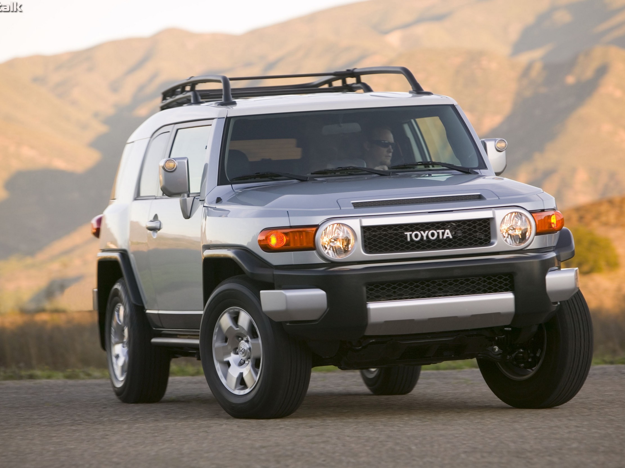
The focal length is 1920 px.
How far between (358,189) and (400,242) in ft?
2.55

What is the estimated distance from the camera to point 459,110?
1481cm

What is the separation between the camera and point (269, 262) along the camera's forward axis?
38.0 ft

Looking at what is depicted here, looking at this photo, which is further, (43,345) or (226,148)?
(43,345)

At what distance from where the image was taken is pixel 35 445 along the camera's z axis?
36.4ft

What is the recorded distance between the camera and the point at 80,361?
2525cm

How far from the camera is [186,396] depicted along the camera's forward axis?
17134 mm

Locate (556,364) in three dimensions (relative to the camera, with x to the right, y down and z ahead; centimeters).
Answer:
(158, 84, 1244)

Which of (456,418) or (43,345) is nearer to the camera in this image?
(456,418)

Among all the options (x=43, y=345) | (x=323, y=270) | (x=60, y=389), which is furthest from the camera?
(x=43, y=345)

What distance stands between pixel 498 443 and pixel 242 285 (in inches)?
95.9

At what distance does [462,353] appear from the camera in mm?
12405

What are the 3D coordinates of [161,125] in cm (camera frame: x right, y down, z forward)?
(-125, -90, 1593)

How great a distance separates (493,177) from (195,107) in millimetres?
2764

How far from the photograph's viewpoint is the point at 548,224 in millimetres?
12108

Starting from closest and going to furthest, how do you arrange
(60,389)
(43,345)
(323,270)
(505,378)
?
1. (323,270)
2. (505,378)
3. (60,389)
4. (43,345)

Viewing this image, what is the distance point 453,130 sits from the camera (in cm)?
1453

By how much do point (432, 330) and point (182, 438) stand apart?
1628mm

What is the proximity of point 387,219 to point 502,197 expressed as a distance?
36.2 inches

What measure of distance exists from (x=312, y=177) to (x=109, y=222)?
417cm

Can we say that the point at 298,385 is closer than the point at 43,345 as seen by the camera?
Yes

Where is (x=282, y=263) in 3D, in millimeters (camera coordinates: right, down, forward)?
(-178, 179, 11477)

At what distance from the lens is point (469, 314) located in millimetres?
11457
